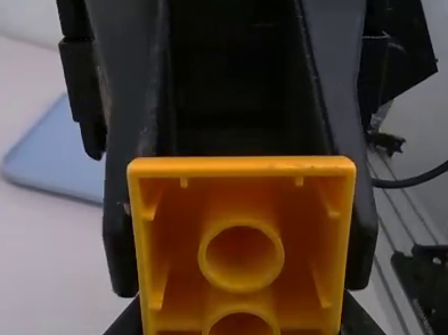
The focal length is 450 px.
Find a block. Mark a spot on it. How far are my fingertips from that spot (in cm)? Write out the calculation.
Where the fingertips would meet: pixel (238, 309), depth: about 9.5 cm
Block: pixel (241, 213), depth: about 6.6 cm
Ahead = object depth - fingertip depth = 6.6 - 9.5 = -2.9 cm
Right of the fingertips: about 0.0 cm
Down from the fingertips: about -2.5 cm
Distance = sqrt(ahead^2 + right^2 + down^2) = sqrt((-2.9)^2 + 0.0^2 + (-2.5)^2) = 3.8 cm
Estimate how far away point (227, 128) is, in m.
0.144
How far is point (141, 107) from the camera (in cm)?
8.4
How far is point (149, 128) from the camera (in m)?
0.080
